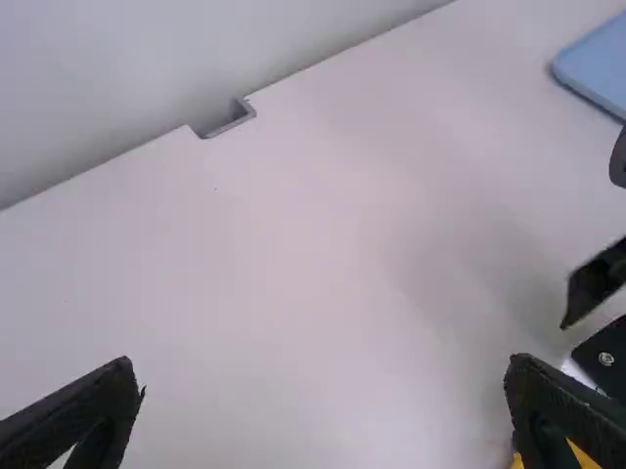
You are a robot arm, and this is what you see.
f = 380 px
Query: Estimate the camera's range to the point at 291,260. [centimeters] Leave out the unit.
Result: 31.6
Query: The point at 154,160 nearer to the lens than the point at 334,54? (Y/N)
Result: Y.
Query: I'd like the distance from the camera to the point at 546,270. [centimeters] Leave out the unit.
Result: 32.9
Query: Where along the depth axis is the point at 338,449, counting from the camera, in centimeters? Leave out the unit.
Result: 25.0
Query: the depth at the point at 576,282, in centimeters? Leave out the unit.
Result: 23.6
